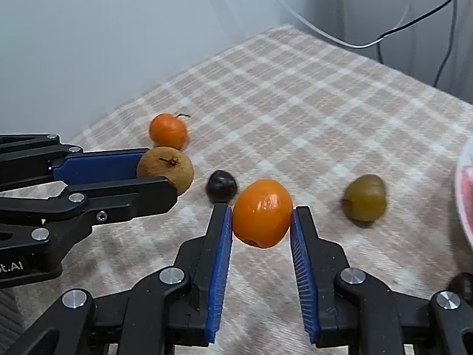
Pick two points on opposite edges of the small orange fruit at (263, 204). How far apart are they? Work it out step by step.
Actual size ~ 2.7 cm
Edges: (253, 246), (270, 179)
Size in the image = sqrt((270 - 253)**2 + (246 - 179)**2) = 69 px
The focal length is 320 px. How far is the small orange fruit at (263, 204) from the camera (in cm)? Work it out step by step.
Distance from the camera = focal length * actual size / size in the image = 320 * 2.7 / 69 = 12.5 cm
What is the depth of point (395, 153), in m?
0.250
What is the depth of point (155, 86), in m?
0.398
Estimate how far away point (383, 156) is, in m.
0.249
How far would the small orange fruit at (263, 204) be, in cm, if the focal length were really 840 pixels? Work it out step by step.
Distance from the camera = focal length * actual size / size in the image = 840 * 2.7 / 69 = 32.9 cm
